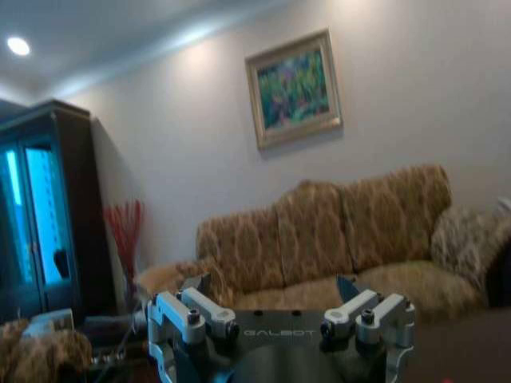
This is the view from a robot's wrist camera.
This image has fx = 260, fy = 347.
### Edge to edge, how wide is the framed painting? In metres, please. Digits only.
0.77

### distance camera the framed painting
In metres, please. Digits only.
2.37

